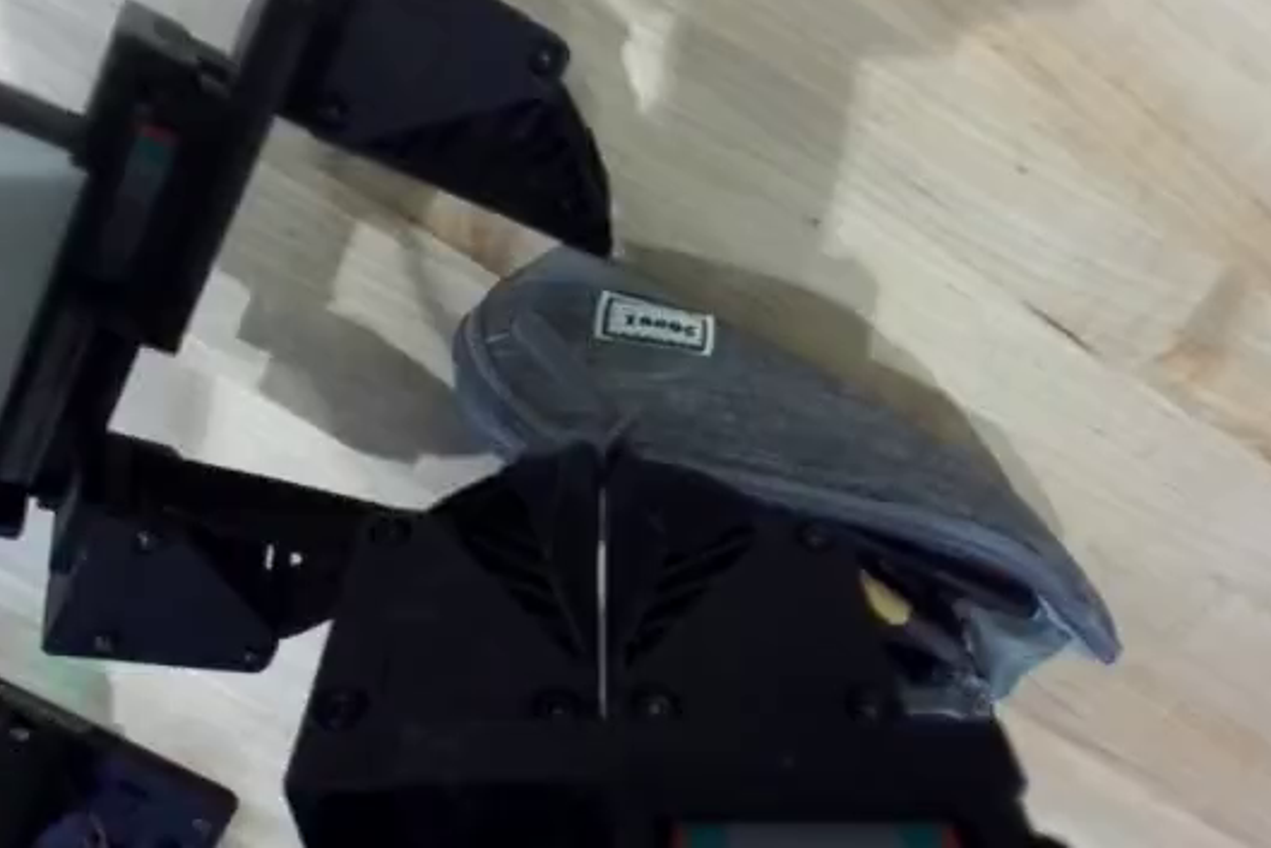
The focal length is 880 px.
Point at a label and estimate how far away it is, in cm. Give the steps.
Pixel: (637, 320)
Endpoints: (596, 314), (715, 332)
Apparent size = √((715 − 596)² + (332 − 314)²) = 120 px
Real size ≈ 3.7 cm
Depth = focal length × real size ÷ apparent size = 880 × 3.7 ÷ 120 = 27.1 cm
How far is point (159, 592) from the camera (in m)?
0.206
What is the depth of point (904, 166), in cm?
28.9
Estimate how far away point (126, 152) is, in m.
0.150
